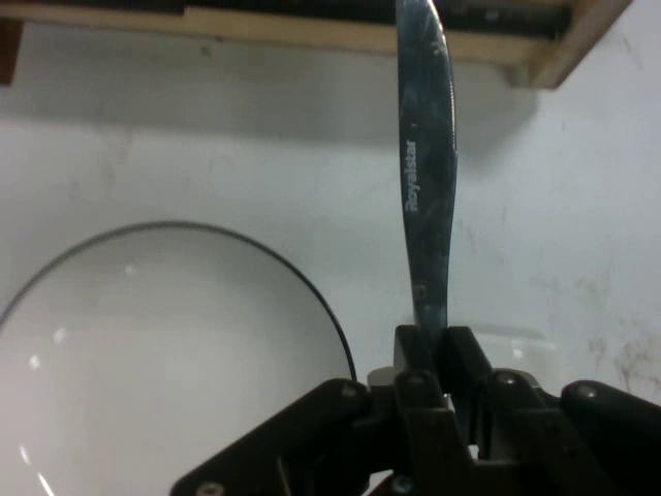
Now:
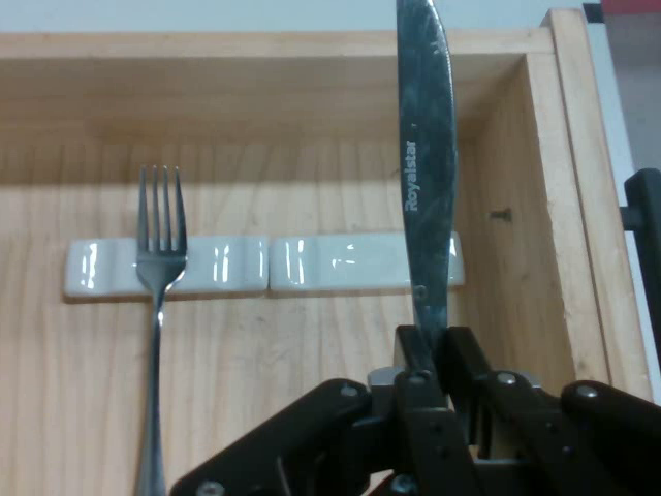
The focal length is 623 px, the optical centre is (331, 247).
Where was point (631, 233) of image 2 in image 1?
out of view
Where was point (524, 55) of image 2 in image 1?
out of view
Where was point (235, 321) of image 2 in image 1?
out of view
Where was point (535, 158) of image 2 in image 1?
out of view
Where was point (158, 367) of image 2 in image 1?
out of view
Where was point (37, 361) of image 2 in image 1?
out of view
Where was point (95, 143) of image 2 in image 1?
out of view
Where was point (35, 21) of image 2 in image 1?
out of view
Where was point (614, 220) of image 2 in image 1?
out of view
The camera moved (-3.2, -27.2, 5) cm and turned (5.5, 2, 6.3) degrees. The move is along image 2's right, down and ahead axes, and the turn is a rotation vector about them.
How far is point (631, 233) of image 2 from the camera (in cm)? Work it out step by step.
In image 1: out of view, so can't triangulate
Estimated depth: about 34.9 cm
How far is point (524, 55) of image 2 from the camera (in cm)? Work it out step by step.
In image 1: out of view, so can't triangulate
Estimated depth: about 32.3 cm
